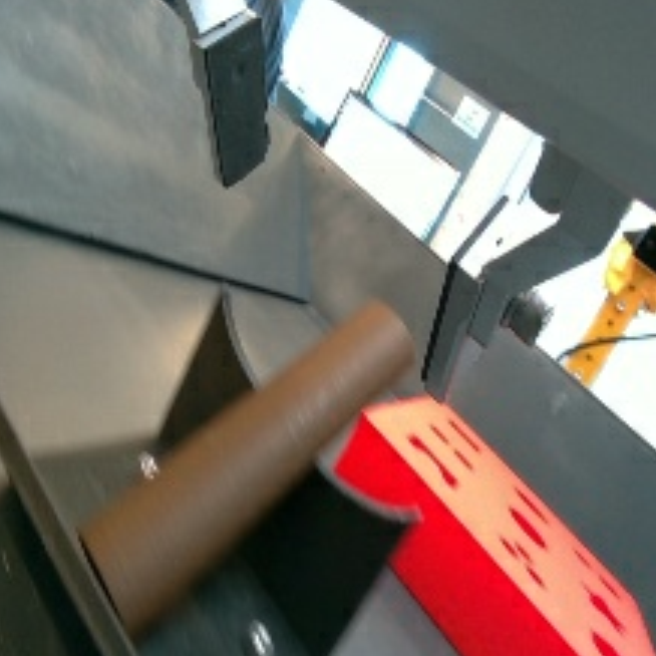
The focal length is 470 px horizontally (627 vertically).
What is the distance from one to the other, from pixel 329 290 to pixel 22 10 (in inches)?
16.74

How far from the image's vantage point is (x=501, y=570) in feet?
0.919

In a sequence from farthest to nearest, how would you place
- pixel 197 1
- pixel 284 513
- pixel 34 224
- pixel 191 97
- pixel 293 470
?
pixel 191 97 > pixel 34 224 > pixel 284 513 > pixel 293 470 > pixel 197 1

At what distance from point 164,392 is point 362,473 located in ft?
0.447

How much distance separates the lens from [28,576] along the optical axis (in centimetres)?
15.1

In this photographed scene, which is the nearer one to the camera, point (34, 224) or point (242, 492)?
point (242, 492)

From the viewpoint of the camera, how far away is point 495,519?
33.6cm

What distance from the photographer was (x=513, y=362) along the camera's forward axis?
1.920 feet

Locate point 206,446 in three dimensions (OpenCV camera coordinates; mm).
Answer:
(-45, 33, 170)

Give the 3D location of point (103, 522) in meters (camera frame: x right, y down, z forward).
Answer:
(-0.073, 0.048, 0.149)

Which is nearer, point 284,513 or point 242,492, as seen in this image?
point 242,492

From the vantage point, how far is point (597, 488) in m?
0.534

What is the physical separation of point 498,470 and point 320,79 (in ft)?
12.714

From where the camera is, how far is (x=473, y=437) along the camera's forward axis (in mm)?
487

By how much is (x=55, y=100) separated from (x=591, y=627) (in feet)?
1.520

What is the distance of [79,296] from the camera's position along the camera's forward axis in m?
0.297

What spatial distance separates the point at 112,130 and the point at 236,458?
30.7cm

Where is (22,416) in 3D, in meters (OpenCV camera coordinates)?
(-0.133, 0.029, 0.198)

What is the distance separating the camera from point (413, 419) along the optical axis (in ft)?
1.278

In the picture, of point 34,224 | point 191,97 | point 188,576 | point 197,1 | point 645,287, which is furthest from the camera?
point 645,287

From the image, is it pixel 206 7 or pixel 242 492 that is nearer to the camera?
pixel 206 7

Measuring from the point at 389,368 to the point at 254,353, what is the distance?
0.225m

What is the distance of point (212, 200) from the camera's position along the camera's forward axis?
0.497 m
